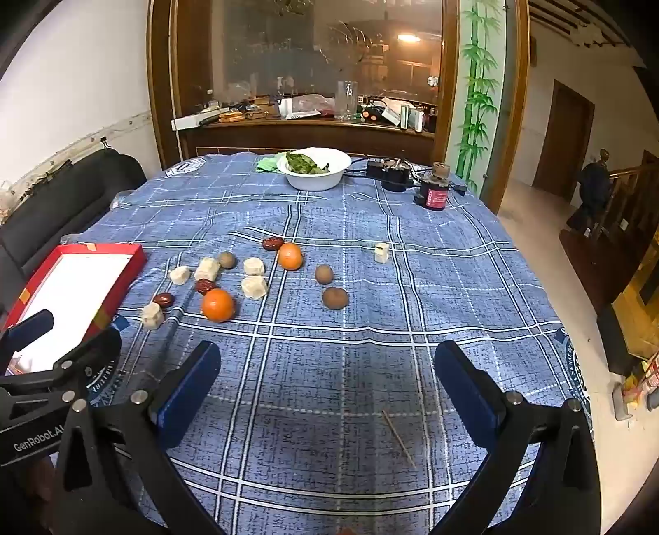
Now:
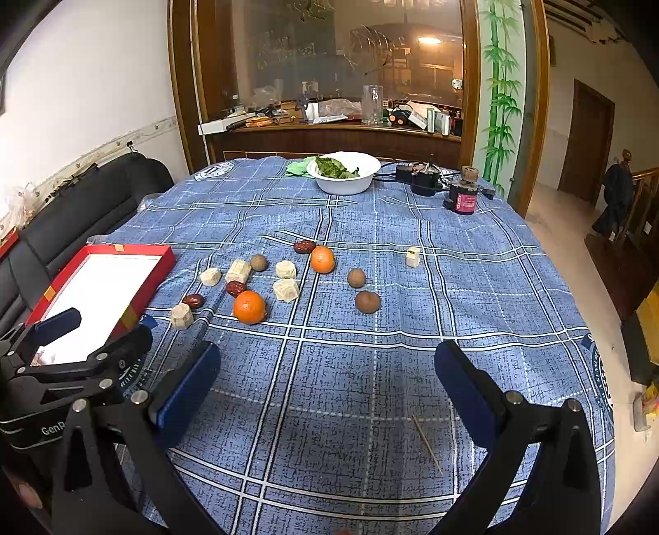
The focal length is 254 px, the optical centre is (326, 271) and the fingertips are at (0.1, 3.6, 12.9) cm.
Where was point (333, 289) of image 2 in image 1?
[300, 286]
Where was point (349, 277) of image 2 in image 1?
[317, 274]
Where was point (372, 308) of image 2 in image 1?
[340, 304]
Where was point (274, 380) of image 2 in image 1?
[244, 378]
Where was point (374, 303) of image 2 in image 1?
[341, 299]
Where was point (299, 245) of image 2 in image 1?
[267, 242]
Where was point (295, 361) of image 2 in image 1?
[264, 358]
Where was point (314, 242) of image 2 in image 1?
[282, 239]
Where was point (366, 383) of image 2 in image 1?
[335, 379]
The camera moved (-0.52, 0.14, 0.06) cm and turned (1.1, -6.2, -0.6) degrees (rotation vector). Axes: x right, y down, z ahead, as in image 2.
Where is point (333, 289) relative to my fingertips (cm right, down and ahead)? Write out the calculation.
Same point in image 1: (300, 286)
Lens distortion: small
Corrected for the turn = (300, 286) rotated by (-1.1, 6.2, 0.6) degrees = (327, 291)
Parallax in x = 327 - 333 = -6 px, too small to triangulate
Estimated depth ~ 27.4 cm
Right of the camera = (x - centre x) * depth / focal length = (333 - 326) * 27.4 / 254 = 0.8 cm
Down from the camera = (y - centre y) * depth / focal length = (289 - 271) * 27.4 / 254 = 1.9 cm
Offset = (right, down, depth) - fingertips = (0.8, 1.9, 27.4) - (0.1, 3.6, 12.9) = (0.7, -1.7, 14.5) cm
Between the fingers? no
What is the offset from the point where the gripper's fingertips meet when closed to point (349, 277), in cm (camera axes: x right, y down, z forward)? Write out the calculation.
Same point in image 1: (317, 274)
Lens distortion: small
Corrected for the turn = (317, 274) rotated by (-1.1, 6.2, 0.6) degrees = (344, 279)
Parallax in x = 344 - 349 = -5 px, too small to triangulate
Estimated depth ~ 26.8 cm
Right of the camera = (x - centre x) * depth / focal length = (349 - 326) * 26.8 / 254 = 2.4 cm
Down from the camera = (y - centre y) * depth / focal length = (277 - 271) * 26.8 / 254 = 0.6 cm
Offset = (right, down, depth) - fingertips = (2.4, 0.6, 26.8) - (0.1, 3.6, 12.9) = (2.3, -3.0, 13.9) cm
Between the fingers? no
